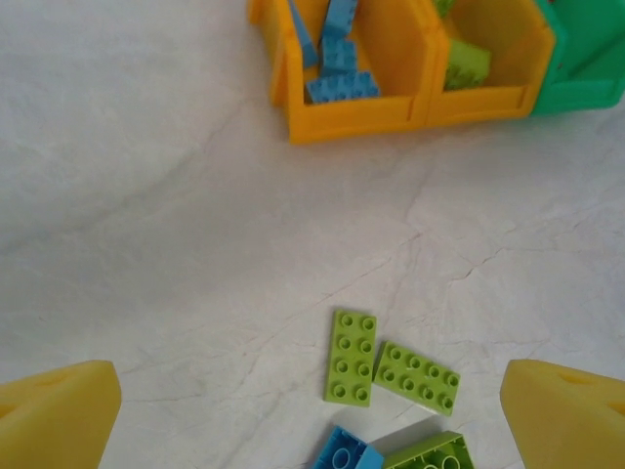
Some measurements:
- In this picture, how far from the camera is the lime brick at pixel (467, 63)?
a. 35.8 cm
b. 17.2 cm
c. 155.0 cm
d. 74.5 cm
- a
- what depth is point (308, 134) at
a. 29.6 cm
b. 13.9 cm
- a
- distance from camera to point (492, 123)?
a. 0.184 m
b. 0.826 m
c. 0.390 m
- c
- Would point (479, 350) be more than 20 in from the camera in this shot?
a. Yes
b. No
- b
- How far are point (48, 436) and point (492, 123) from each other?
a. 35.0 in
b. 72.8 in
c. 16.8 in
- c
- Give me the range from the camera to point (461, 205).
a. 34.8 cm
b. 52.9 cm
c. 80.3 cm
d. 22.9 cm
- a
